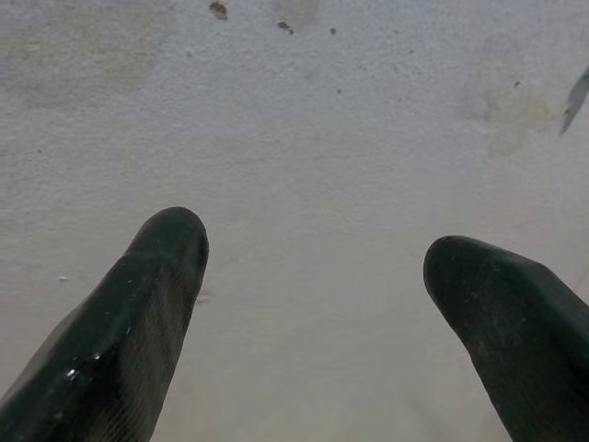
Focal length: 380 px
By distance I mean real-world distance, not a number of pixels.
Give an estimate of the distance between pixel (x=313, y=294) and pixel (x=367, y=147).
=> approx 130 millimeters
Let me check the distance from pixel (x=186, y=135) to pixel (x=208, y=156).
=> roughly 17 millimeters
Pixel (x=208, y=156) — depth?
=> Its depth is about 217 millimeters.
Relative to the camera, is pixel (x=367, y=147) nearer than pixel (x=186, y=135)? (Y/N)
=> N
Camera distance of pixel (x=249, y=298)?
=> Approximately 289 millimeters.
